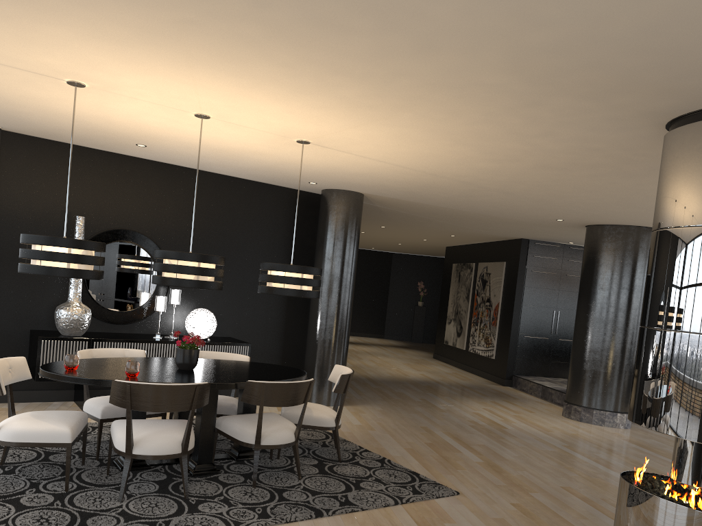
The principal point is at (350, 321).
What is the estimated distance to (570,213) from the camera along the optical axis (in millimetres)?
7576

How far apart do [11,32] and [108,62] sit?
20.4 inches

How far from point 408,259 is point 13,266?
13.9 m

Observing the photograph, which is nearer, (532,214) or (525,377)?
(532,214)

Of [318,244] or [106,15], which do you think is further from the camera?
[318,244]

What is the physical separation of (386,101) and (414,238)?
9460mm

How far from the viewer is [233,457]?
16.5ft

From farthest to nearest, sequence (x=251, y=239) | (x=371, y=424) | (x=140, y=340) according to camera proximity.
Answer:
(x=251, y=239) → (x=371, y=424) → (x=140, y=340)

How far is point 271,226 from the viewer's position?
7.74 m

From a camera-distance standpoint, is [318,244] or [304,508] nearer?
[304,508]

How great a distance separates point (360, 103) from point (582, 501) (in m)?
3.56

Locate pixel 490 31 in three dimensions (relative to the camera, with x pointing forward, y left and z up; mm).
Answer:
(2678, -617, 1283)

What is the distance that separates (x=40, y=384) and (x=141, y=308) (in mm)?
1305

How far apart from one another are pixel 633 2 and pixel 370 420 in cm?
544

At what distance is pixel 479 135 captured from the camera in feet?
14.4

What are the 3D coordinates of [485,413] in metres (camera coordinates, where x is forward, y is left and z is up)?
(8.32, -1.84, -1.27)

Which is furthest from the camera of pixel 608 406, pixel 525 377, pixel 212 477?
pixel 525 377

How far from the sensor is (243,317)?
765cm

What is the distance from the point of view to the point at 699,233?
3.35 metres

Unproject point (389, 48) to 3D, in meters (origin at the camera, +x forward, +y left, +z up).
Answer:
(2.98, -0.19, 1.34)

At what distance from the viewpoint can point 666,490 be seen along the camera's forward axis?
3563 mm

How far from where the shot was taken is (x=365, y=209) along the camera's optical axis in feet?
30.4

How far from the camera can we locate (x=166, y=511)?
12.6 feet
